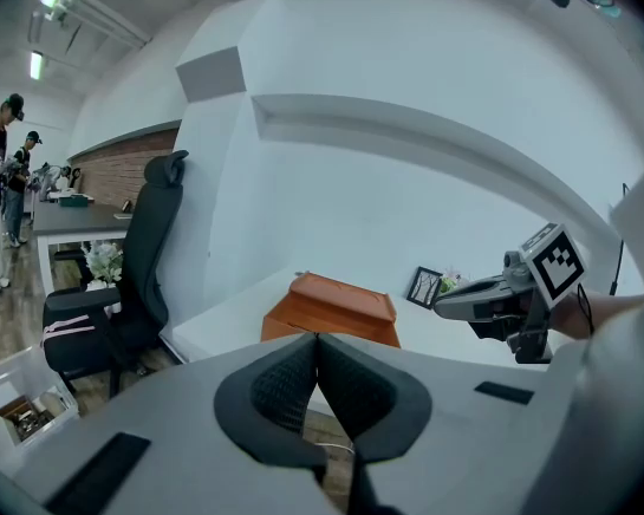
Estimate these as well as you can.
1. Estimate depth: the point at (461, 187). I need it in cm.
approximately 67.7 cm
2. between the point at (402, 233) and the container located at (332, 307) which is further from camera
the point at (402, 233)
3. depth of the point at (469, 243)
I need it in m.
approximately 0.709 m
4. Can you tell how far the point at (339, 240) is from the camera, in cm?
approximately 82.5 cm
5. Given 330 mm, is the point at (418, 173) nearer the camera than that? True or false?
false
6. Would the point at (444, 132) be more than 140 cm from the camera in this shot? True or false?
false
